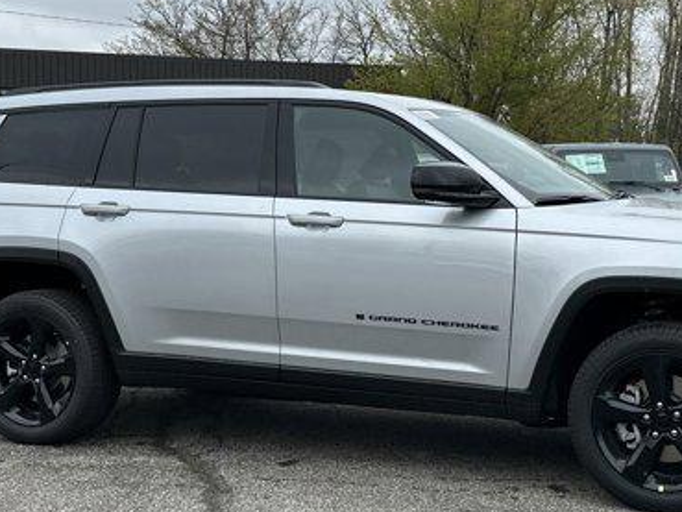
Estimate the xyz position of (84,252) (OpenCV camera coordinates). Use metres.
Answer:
(-1.26, -0.02, 5.58)

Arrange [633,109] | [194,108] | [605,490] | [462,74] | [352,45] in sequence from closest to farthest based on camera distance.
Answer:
1. [605,490]
2. [194,108]
3. [462,74]
4. [633,109]
5. [352,45]

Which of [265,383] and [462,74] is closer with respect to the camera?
[265,383]

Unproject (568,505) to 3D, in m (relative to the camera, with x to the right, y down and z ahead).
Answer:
(0.96, 1.06, 4.67)

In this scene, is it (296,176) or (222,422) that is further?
(222,422)

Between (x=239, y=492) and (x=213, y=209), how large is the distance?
1.32 meters

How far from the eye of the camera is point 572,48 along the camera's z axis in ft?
94.1

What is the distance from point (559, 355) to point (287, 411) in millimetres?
2315

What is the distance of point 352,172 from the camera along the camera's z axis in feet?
16.8

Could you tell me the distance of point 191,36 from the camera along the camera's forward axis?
57.1 m

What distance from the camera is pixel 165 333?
214 inches

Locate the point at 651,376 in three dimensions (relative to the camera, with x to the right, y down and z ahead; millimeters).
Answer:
(1272, 493, 4488)

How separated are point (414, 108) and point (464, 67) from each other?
22.6 m

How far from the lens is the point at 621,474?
4563 millimetres

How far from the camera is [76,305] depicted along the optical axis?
5717 millimetres

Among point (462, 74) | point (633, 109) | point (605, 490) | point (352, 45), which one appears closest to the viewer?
point (605, 490)

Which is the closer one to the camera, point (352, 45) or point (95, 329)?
point (95, 329)

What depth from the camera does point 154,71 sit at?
38.8 meters

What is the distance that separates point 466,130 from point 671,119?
36586mm

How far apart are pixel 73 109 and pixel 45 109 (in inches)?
6.7

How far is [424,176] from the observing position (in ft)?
15.1

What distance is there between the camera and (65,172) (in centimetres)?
580

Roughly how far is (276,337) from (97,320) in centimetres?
107
